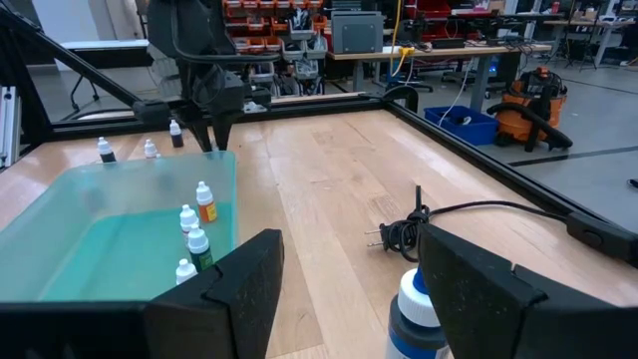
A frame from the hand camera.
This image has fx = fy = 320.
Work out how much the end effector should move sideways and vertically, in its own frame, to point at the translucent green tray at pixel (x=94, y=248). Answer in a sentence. In the gripper's own frame, pointing the fingers straight at the translucent green tray at pixel (x=94, y=248) calls for a shift of 10.2 inches left and 5.4 inches down.
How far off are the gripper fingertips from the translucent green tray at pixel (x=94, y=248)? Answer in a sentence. The translucent green tray sits 14.1 inches from the gripper's fingertips.
